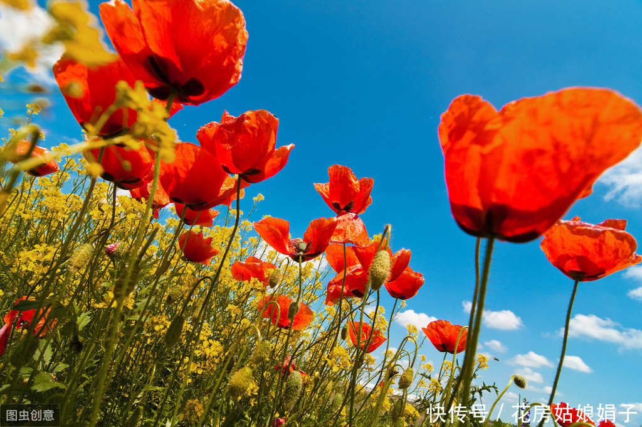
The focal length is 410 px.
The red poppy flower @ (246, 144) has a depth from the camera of 10 inches.
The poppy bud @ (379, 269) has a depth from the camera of 10 inches.
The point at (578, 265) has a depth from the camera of 12 inches.
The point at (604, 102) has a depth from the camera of 5 inches.
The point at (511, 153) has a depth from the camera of 6 inches.
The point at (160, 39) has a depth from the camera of 7 inches.
